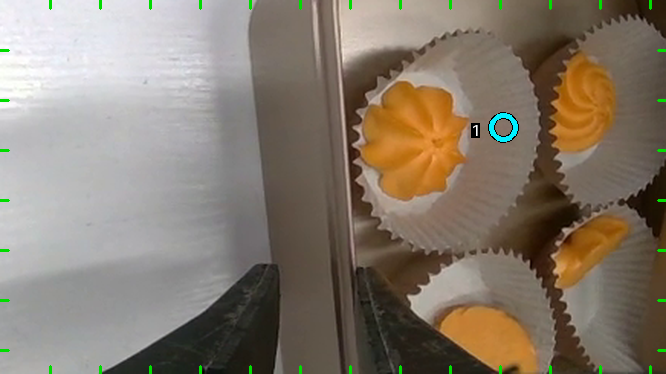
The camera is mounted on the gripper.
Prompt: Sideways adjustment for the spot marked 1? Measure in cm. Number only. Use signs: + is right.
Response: 6.8

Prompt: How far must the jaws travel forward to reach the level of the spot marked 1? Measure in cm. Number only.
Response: 8.5

